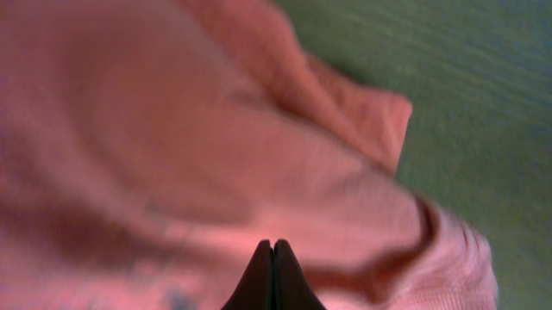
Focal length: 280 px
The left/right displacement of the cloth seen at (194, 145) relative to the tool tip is 44 mm to the left.
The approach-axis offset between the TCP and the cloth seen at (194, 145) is 67 mm.
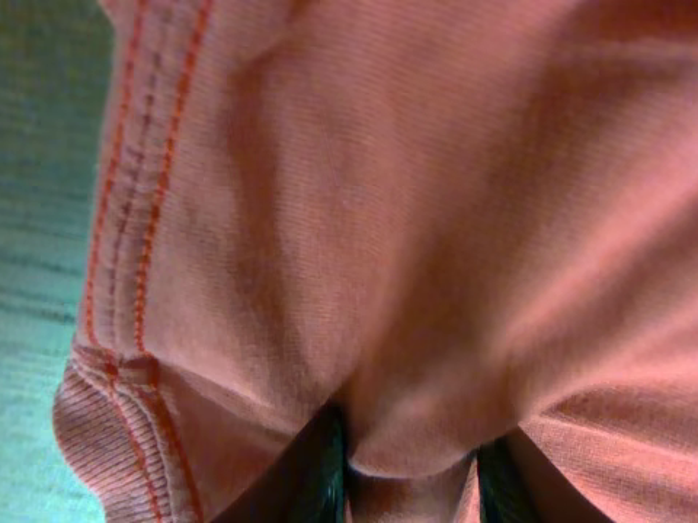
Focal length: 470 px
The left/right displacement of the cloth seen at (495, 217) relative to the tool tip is 15 mm to the right.
